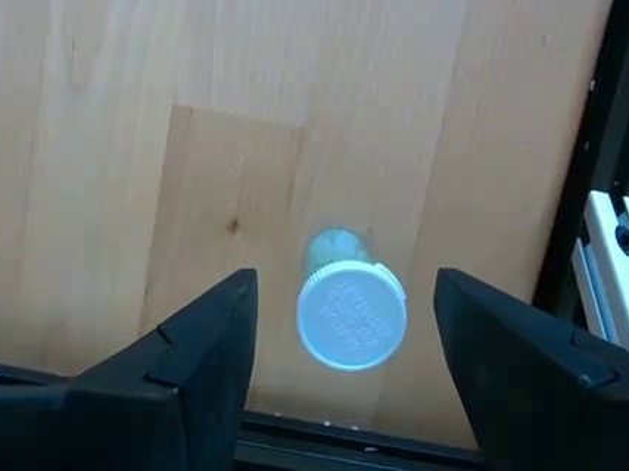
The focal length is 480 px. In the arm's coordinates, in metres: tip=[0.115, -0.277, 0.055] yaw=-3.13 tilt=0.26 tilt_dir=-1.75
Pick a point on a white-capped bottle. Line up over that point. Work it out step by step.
White-capped bottle: pixel (351, 314)
Where the gripper would land: (339, 284)
Offset right in the image ≈ 0.003 m
Offset up in the image ≈ -0.008 m
Image right, in the arm's axes = (cos(yaw), sin(yaw)) = (cos(-3.13), sin(-3.13)) = (-1.000, -0.012)
Image up, in the arm's axes = (-sin(yaw), cos(yaw)) = (0.012, -1.000)
Move = offset right × image right + offset up × image up = 0.003 × (-1.000, -0.012) + (-0.008) × (0.012, -1.000) = (-0.003, 0.008) m
Goal = tip + move = (0.115, -0.277) + (-0.003, 0.008) = (0.112, -0.269) m
Length of the move = √((-0.003)² + 0.008²) = 0.009 m
Lined up to begin with (within 0.02 m)? 0.009 < 0.02, so yes
